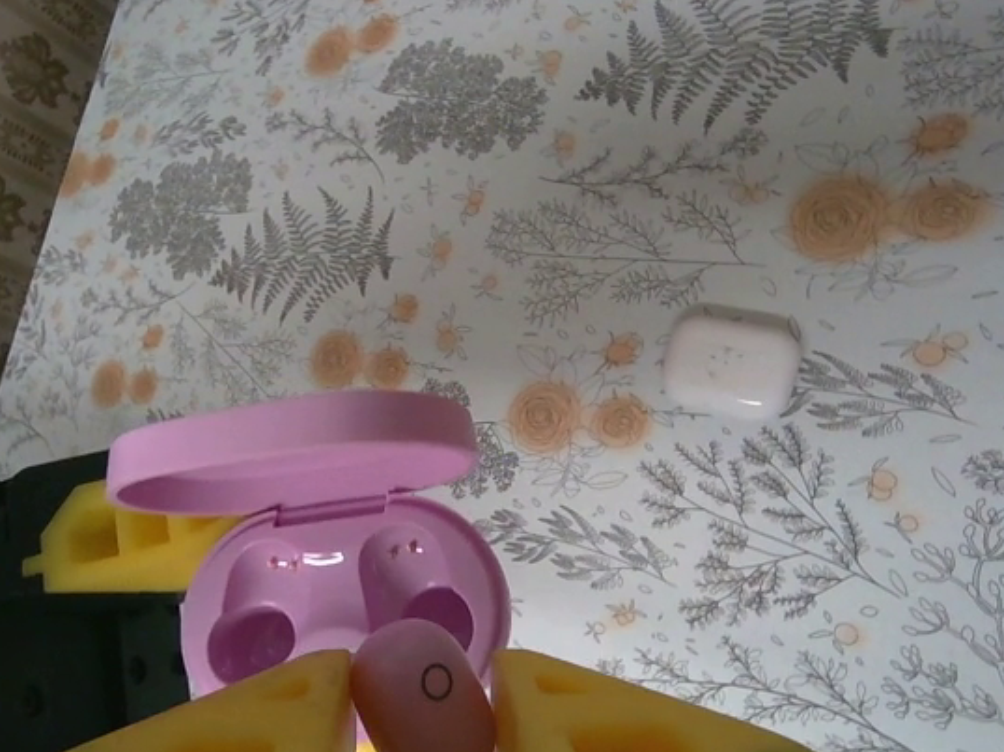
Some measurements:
[request] Which is the more compact object in reality, the pink earbud or the small white case near <730, 361>?
[reply] pink earbud
[request] Imagine someone sliding the pink earbud over to the small white case near <730, 361>. Right or left, in the image?
[reply] right
[request] The pink earbud stays put; to reach it, must the small white case near <730, 361> move farther from the camera or closer to it?
[reply] closer
[request] Which direction in the image, down or up, should the small white case near <730, 361> be moved toward the pink earbud?
[reply] down
